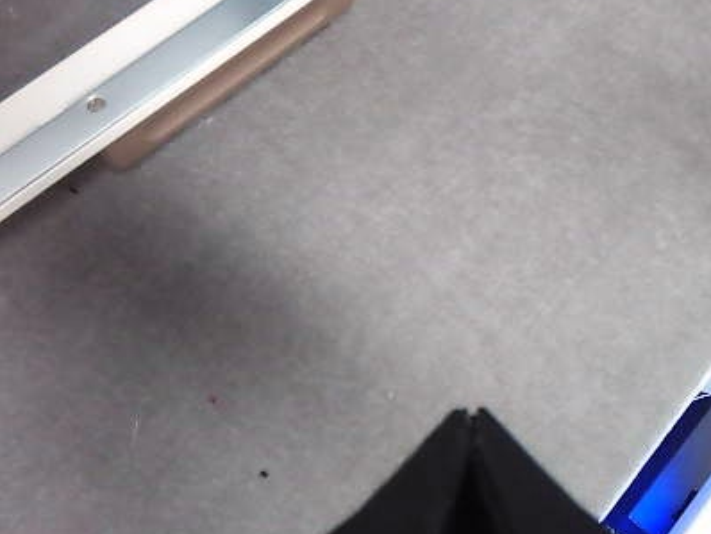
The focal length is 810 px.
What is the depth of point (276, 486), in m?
0.318
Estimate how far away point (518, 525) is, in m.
0.091
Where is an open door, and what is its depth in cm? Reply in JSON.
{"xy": [242, 2], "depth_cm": 33.6}
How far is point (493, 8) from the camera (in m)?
0.402
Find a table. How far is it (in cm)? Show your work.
Location: (565, 165)
Edges: (301, 48), (620, 490)
Size in the image = sqrt((620 - 301)**2 + (490 - 48)**2) = 545 px
Real size ~ 24.6 cm
Depth = focal length * real size / size in the image = 810 * 24.6 / 545 = 36.6 cm
